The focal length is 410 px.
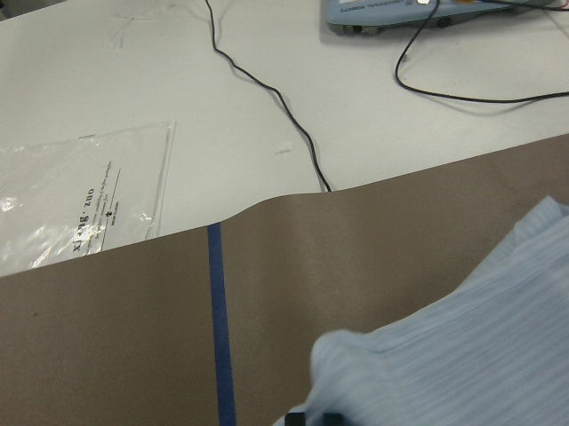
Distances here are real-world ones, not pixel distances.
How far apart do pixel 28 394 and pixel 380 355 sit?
20.3 cm

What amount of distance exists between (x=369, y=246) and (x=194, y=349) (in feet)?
0.392

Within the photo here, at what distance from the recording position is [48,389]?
23.7 cm

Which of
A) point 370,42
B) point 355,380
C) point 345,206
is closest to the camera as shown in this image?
point 355,380

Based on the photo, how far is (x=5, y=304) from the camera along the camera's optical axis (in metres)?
0.271

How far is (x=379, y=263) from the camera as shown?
0.799 feet

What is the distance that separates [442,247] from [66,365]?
232mm

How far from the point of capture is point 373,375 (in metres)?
0.163

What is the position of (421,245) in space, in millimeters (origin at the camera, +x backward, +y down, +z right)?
(-246, 18, 82)

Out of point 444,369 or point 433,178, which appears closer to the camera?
point 444,369

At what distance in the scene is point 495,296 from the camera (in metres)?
0.186

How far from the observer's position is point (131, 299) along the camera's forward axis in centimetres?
26.1

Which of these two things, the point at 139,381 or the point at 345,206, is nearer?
the point at 139,381

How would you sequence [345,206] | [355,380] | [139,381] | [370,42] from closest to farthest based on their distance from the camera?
[355,380]
[139,381]
[345,206]
[370,42]

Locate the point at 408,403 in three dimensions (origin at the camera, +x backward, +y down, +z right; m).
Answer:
(-0.162, 0.074, 0.048)

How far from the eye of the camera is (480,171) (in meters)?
0.273

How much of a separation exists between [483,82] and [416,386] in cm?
33.5

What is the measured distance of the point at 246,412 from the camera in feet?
0.672

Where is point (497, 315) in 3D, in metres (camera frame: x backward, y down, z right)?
(-0.182, 0.044, 0.094)

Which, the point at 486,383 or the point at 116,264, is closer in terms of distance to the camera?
the point at 486,383

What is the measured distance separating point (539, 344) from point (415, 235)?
0.091 m

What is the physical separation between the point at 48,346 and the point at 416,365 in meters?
0.214

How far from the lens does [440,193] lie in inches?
10.52
